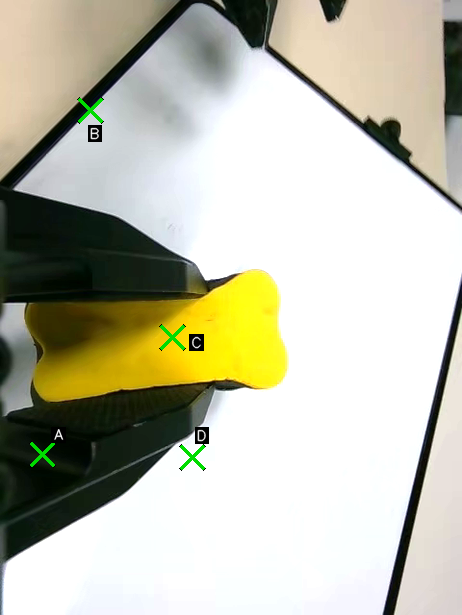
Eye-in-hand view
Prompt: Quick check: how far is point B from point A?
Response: 10.7cm

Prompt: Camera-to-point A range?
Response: 6.4cm

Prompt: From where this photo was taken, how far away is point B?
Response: 12.3cm

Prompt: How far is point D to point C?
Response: 4.9cm

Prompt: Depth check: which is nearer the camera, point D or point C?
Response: point C

